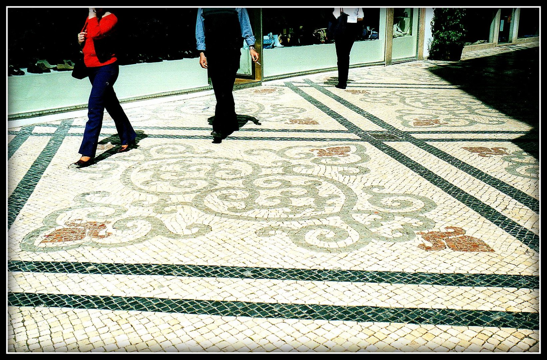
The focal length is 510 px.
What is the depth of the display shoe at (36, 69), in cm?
489.8
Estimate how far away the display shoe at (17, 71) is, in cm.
479.3
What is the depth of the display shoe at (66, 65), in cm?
512.1
